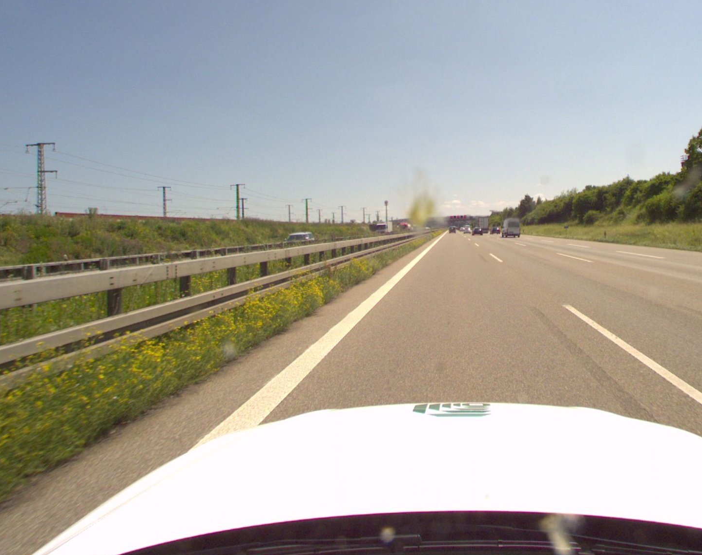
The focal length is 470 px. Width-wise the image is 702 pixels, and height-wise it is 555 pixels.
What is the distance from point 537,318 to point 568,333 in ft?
3.88

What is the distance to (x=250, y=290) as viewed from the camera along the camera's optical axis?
24.6 ft

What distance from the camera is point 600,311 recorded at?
7804 millimetres

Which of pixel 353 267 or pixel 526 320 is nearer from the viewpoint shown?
pixel 526 320

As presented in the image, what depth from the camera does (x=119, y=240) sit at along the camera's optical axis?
4174cm

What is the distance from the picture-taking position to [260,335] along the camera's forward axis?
660 cm

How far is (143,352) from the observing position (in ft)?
15.4

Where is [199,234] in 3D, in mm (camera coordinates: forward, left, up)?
(55776, 15836, 4905)

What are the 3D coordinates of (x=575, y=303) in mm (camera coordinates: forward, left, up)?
(8688, -4387, -539)

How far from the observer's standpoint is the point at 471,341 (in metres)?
6.32

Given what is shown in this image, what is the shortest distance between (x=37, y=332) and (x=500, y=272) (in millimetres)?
12957

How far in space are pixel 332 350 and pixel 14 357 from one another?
10.5 ft

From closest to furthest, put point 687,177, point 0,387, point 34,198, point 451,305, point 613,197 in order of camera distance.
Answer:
point 0,387 → point 451,305 → point 687,177 → point 34,198 → point 613,197

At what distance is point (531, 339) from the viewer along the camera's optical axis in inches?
241

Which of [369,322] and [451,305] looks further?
[451,305]

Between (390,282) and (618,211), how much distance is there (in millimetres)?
61759

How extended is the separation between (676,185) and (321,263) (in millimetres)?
54790

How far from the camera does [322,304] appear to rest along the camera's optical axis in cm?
897

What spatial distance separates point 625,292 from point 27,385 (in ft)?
33.7

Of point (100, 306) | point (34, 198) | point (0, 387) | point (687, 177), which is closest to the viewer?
point (0, 387)

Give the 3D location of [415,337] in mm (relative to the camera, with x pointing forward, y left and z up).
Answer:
(6693, -937, -828)

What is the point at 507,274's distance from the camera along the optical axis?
14.7m

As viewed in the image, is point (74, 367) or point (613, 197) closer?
point (74, 367)
